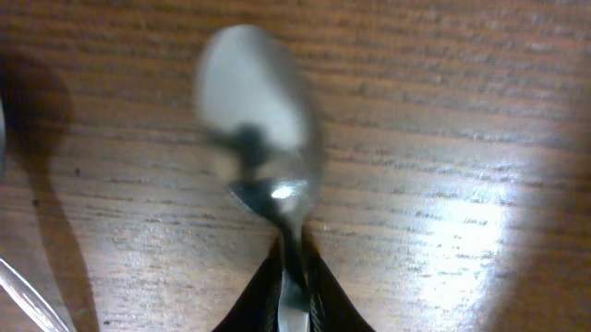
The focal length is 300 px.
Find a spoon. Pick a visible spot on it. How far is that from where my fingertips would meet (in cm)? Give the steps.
Where the fingertips would meet: pixel (293, 272), depth ≈ 9.5 cm
Spoon: pixel (253, 101), depth ≈ 7.2 cm
Forward = object depth - fingertip depth = 7.2 - 9.5 = -2.3 cm
Right of the fingertips ≈ -0.9 cm
Down from the fingertips ≈ -4.9 cm
Total distance = √(forward² + right² + down²) = √((-2.3)² + (-0.9)² + (-4.9)²) = 5.5 cm
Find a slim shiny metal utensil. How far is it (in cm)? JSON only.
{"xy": [35, 307], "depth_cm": 11.0}
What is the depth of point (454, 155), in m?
0.08
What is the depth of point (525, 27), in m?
0.06
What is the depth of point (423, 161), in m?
0.08
